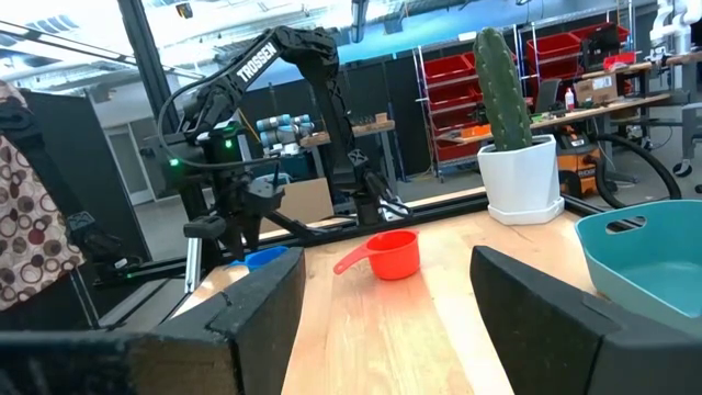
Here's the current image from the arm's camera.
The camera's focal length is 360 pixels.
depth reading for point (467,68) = 3.95m
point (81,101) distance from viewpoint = 2.68m
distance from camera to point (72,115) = 2.54m
